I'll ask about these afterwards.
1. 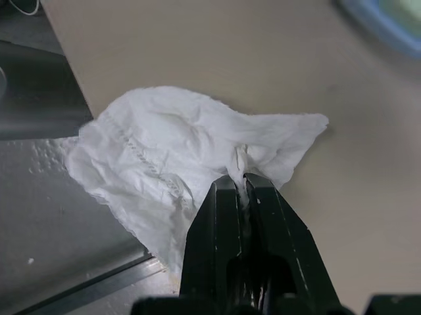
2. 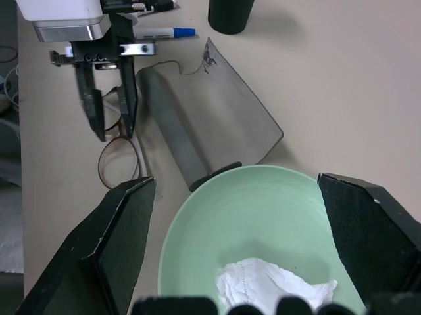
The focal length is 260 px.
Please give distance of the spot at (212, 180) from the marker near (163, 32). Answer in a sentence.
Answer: The direct distance between the spot at (212, 180) and the marker near (163, 32) works out to 0.205 m.
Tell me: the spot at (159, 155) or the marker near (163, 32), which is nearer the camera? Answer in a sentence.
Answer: Comparing the spot at (159, 155) with the marker near (163, 32), the nearer to the camera is the spot at (159, 155).
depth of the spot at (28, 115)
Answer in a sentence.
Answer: The estimated depth of the spot at (28, 115) from the camera is 0.252 m.
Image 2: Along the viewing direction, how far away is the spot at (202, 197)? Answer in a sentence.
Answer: The distance from the camera to the spot at (202, 197) is 0.224 m.
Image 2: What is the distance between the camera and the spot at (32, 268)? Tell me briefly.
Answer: The spot at (32, 268) sits 0.196 m from the camera.
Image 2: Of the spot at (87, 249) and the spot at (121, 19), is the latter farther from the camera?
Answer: yes
